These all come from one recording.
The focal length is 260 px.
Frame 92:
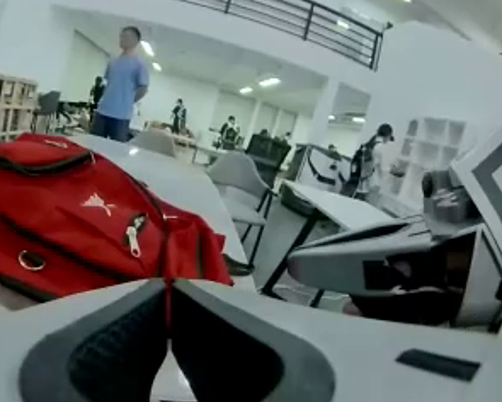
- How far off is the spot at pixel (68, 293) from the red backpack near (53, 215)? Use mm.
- 94 mm
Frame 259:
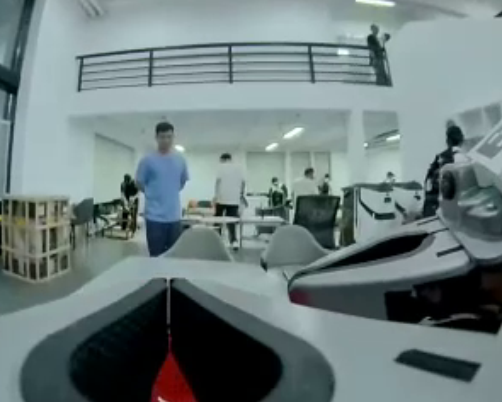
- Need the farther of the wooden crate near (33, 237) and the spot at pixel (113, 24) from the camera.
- the spot at pixel (113, 24)
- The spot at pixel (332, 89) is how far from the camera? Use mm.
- 4472 mm
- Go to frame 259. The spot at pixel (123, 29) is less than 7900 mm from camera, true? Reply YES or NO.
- YES
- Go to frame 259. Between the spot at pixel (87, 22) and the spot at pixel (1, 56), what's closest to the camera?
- the spot at pixel (1, 56)
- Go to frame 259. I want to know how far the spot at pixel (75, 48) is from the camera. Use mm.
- 3457 mm
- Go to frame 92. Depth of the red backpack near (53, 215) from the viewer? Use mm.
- 243 mm
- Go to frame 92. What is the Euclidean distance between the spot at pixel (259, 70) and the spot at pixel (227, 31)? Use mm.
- 1076 mm
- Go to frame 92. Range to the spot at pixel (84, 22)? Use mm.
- 3319 mm
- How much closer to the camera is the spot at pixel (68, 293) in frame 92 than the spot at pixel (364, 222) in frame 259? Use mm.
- 3497 mm
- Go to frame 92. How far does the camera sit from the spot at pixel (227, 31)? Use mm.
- 3771 mm
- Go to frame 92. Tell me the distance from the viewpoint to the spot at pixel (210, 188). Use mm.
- 930 mm
